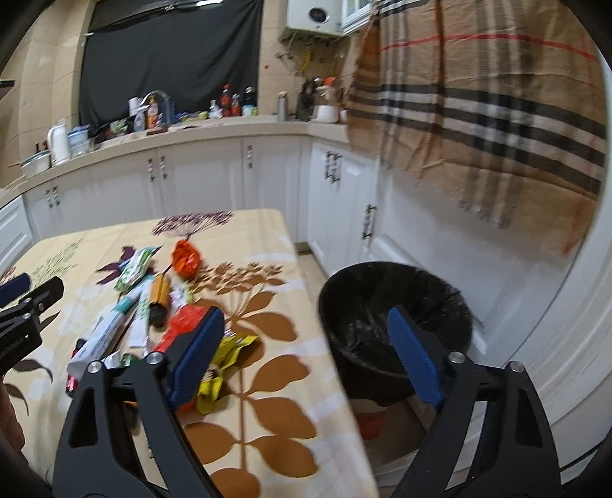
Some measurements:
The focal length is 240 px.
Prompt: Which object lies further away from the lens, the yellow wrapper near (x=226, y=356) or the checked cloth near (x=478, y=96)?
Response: The checked cloth.

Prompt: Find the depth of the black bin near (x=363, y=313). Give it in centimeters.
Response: 47.2cm.

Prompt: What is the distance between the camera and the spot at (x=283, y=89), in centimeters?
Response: 140.9cm.

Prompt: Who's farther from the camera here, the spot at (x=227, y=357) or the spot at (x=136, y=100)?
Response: The spot at (x=136, y=100).

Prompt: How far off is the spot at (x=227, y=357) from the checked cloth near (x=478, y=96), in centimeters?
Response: 49.2cm.

